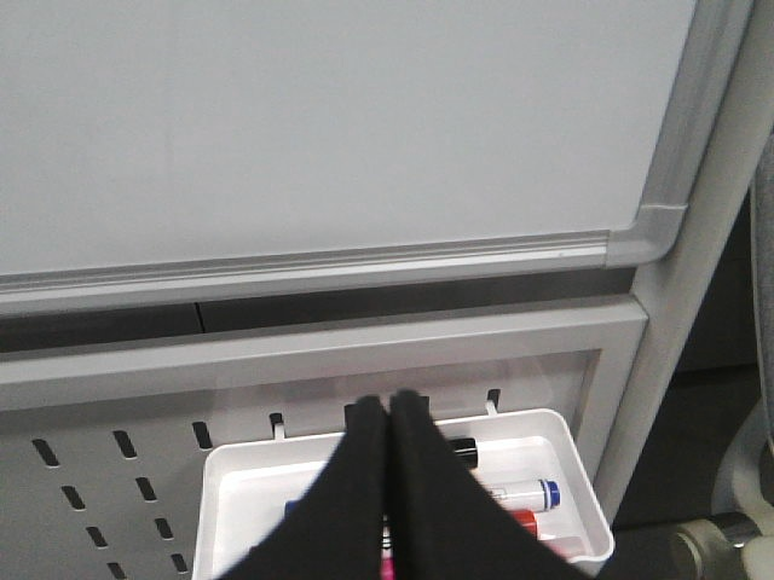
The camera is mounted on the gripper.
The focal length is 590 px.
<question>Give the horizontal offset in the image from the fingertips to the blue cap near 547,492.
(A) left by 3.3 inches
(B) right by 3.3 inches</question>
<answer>B</answer>
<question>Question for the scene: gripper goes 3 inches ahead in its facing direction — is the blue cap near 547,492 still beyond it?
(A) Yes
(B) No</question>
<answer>A</answer>
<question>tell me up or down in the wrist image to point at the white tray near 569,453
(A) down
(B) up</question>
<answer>A</answer>
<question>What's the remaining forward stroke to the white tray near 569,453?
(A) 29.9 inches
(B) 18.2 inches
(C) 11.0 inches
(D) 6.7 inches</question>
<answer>D</answer>
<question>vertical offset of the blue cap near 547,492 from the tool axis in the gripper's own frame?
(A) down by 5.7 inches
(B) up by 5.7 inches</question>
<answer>A</answer>
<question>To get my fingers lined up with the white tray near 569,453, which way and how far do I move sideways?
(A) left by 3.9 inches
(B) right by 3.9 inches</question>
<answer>B</answer>
